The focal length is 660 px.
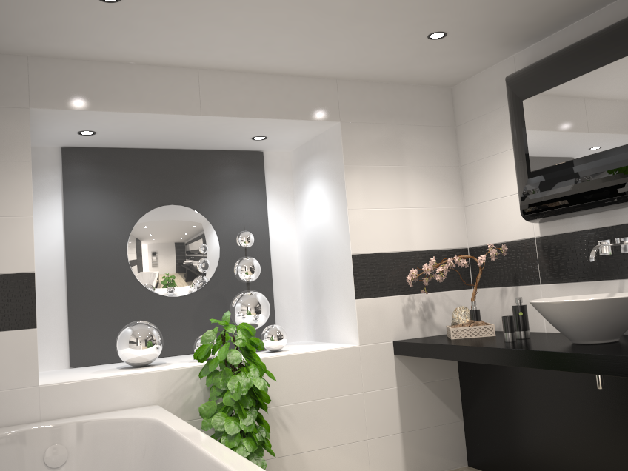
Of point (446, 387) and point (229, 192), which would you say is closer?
point (446, 387)

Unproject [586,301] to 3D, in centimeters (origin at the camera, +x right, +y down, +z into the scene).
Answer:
(119, 29, 285)

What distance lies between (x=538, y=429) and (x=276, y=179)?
244 centimetres

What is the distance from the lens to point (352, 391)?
13.0 feet

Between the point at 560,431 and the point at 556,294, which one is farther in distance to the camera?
the point at 556,294

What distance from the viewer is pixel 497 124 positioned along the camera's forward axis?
411 cm

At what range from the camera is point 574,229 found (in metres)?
3.57

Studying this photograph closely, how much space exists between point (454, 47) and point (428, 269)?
1.35 m

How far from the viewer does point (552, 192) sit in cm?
340

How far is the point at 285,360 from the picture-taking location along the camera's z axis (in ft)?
12.5

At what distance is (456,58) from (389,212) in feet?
3.40

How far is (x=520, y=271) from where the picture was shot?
156 inches

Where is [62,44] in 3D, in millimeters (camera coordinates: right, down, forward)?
(-1261, -961, 3316)

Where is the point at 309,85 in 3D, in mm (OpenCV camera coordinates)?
(-25, -935, 4074)

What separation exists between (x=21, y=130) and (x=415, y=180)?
7.74 ft

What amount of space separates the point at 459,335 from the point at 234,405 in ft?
4.61

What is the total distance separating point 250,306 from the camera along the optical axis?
417 cm

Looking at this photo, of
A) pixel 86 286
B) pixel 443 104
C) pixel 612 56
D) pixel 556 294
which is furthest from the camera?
pixel 443 104

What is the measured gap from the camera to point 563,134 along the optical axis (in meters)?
3.27

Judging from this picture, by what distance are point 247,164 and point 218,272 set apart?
81 centimetres

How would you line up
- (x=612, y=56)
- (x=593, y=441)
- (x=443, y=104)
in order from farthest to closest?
(x=443, y=104) → (x=593, y=441) → (x=612, y=56)

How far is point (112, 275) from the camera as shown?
4265 mm

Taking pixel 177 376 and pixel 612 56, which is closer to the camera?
pixel 612 56
